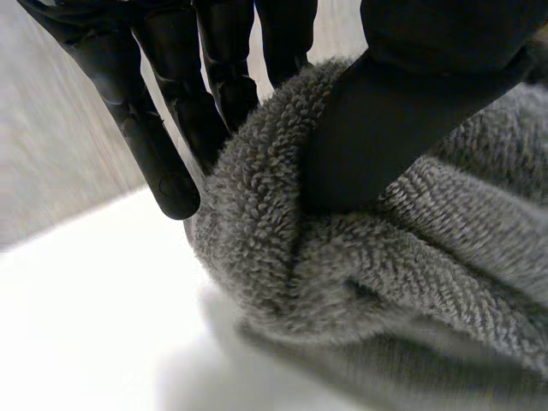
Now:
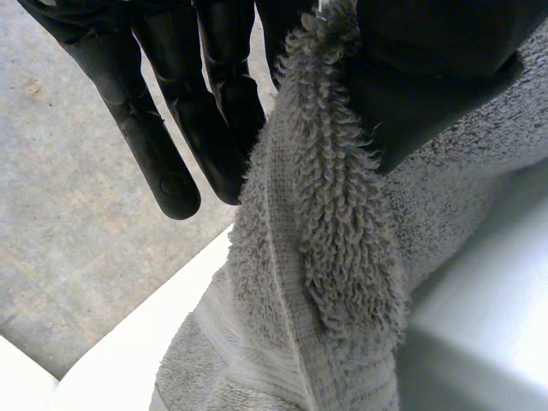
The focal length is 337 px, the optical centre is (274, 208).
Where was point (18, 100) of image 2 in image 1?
out of view
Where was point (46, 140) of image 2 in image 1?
out of view
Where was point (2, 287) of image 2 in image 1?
out of view
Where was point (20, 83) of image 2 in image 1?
out of view
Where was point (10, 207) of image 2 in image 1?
out of view
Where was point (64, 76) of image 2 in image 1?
out of view
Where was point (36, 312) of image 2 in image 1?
out of view
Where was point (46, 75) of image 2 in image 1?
out of view
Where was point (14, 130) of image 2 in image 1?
out of view
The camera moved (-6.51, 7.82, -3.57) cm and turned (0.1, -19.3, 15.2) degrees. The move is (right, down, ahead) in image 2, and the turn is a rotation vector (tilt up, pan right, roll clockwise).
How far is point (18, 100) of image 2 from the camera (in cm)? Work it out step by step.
Same point in image 1: out of view, so can't triangulate
Depth by eye ~ 56.5 cm
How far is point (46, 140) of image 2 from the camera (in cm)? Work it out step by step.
Same point in image 1: out of view, so can't triangulate
Depth by eye ~ 58.3 cm
